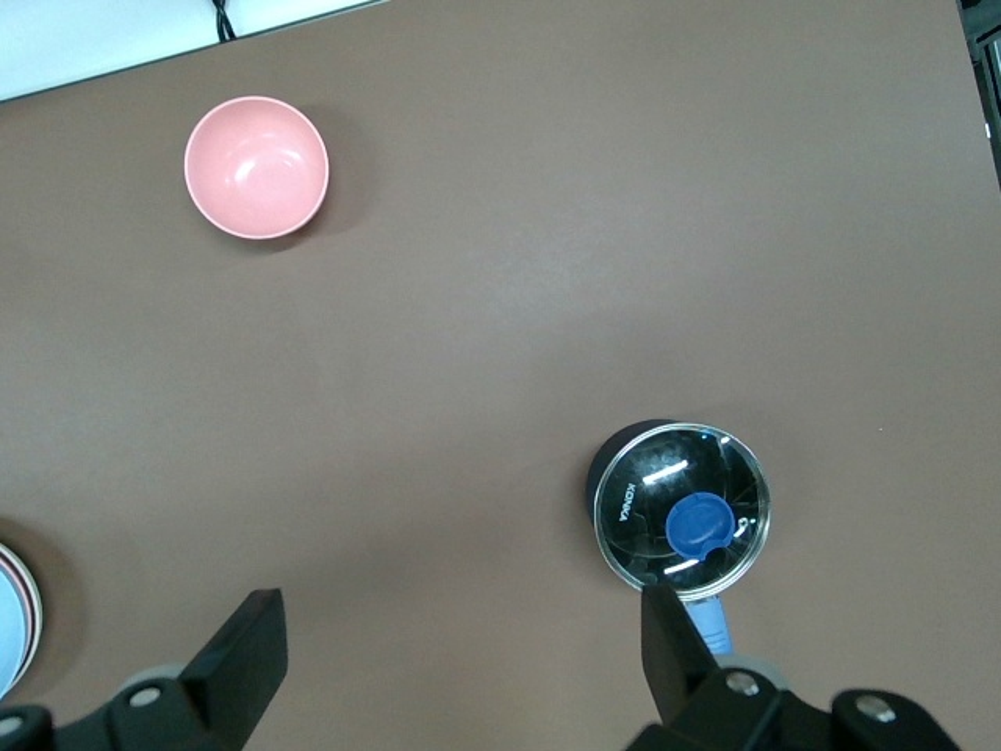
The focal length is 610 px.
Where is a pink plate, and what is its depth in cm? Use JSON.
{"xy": [255, 157], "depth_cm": 62.5}
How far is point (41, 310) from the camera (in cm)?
62.9
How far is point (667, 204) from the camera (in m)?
0.646
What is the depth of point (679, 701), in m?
0.115
